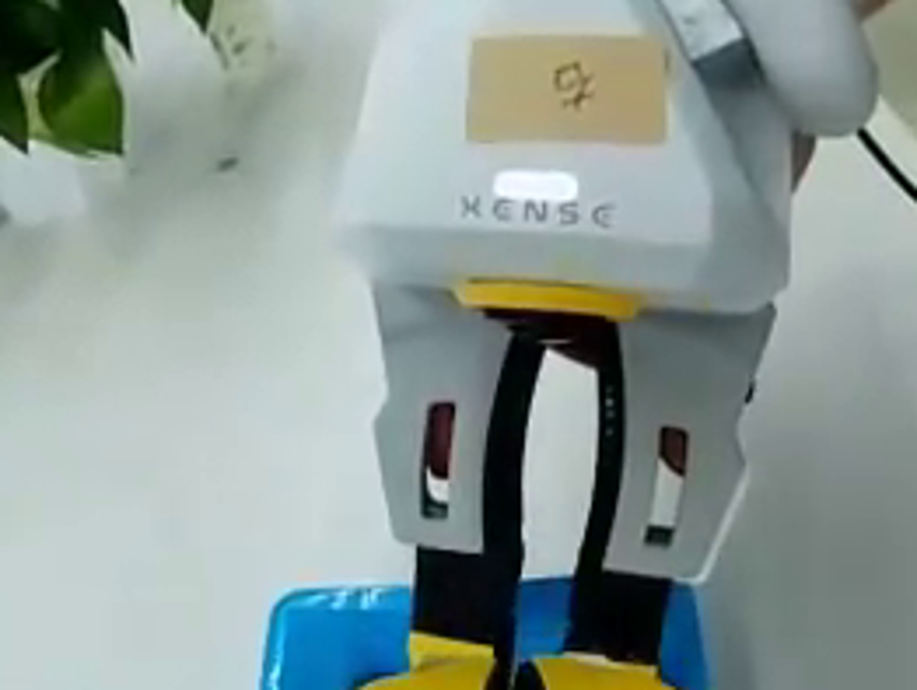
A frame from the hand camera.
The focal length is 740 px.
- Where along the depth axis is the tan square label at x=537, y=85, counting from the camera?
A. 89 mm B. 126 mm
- A. 89 mm
